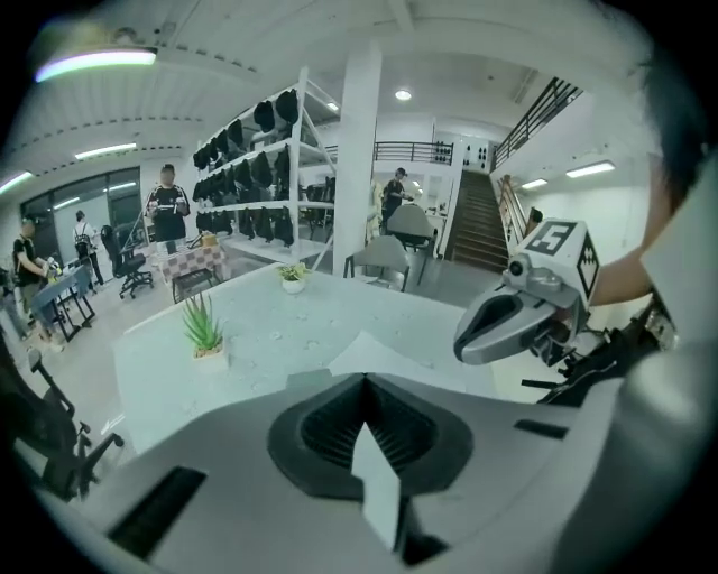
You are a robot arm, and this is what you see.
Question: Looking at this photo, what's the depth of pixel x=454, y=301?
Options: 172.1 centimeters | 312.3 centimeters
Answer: 172.1 centimeters

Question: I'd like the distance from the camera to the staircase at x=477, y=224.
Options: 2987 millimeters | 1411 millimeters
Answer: 2987 millimeters

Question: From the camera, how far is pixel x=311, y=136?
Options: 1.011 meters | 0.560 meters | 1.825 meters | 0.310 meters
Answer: 1.011 meters

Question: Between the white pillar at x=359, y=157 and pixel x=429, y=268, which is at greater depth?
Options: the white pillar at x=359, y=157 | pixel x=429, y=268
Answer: pixel x=429, y=268

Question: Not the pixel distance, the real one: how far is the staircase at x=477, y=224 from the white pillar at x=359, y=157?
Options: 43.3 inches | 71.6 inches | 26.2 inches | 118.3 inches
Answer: 118.3 inches

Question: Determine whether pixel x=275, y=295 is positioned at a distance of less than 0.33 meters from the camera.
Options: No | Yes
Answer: No

